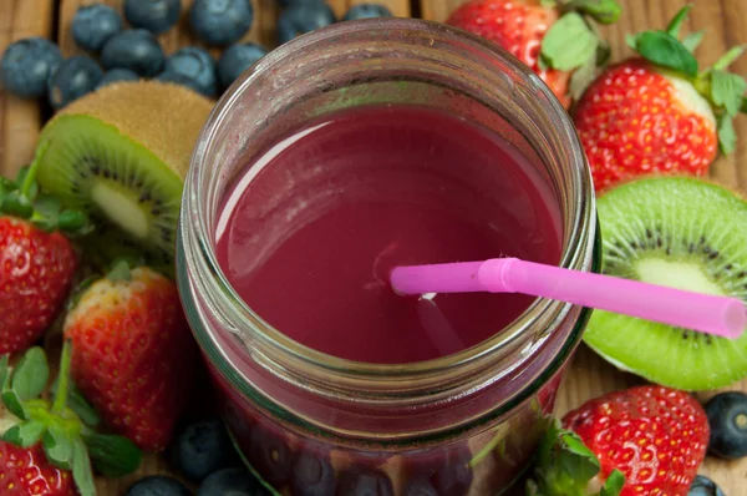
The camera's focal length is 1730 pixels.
Relative to the camera, the red strawberry @ (x=659, y=111) sits at a depth of 38 centimeters.
Looking through the camera, point (x=155, y=317) is about 36 centimeters away.
The image puts the blueberry @ (x=203, y=450) at a depth of 36 centimeters.
Of the jar rim and the kiwi white core @ (x=676, y=276), the one nearer the lens is the jar rim.
